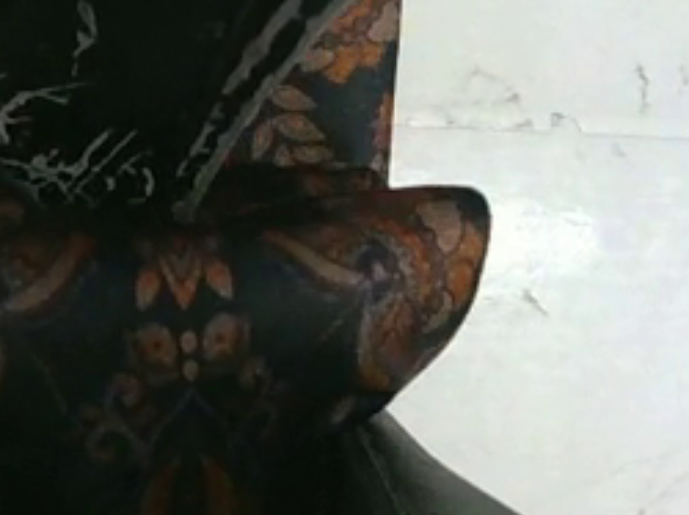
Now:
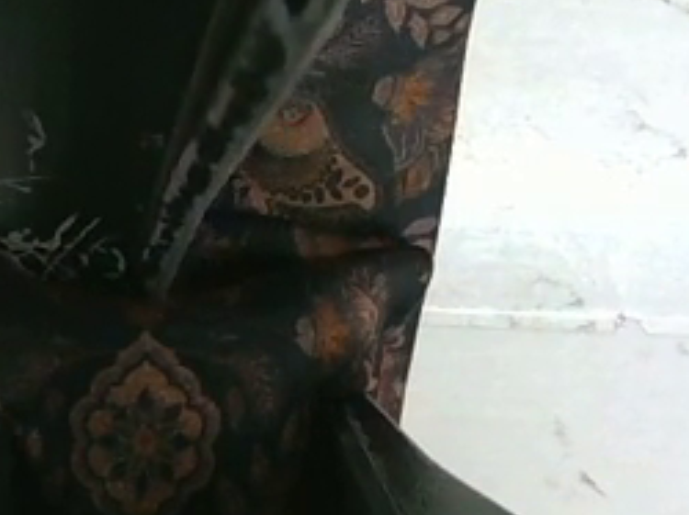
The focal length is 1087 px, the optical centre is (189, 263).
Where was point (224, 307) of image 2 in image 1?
moved
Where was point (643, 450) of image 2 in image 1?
[584, 263]
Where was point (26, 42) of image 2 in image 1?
moved
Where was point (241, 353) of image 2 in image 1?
moved
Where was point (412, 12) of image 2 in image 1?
out of view
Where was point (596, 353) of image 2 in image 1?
[534, 155]
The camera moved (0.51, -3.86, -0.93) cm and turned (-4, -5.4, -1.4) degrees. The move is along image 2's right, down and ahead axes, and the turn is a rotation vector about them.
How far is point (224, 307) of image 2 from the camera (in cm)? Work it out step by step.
In image 1: it moved, so can't triangulate
Depth ≈ 12.0 cm
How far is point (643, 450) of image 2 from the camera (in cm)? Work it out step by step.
In image 1: (584, 263)
Lens distortion: small
Corrected for the turn = (584, 263) rotated by (4, 5.4, 1.4) degrees = (706, 197)
Shift in y = 197 − 450 = -253 px
Pixels from centre = 197 − 263 = -66 px
Depth = (focal length × move down − pixels from centre × move ahead) ÷ shift = (1087 × (-3.86) − (-66) × (-0.93)) ÷ (-253) = (-4195.82 − 61.38) ÷ (-253) = -4257.2 ÷ (-253) = 16.8 cm
